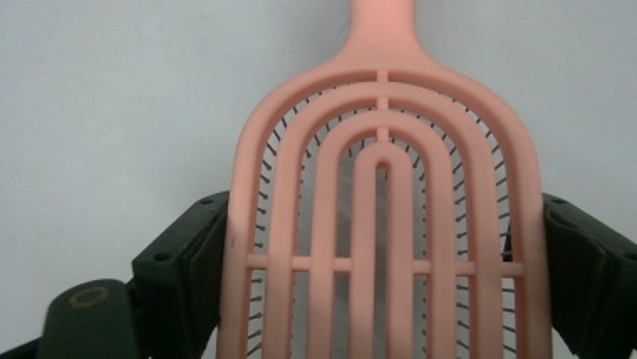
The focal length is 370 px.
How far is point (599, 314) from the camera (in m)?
0.06
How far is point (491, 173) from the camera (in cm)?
7.5
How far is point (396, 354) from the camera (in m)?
0.07
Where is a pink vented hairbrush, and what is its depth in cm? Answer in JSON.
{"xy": [450, 292], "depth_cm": 7.2}
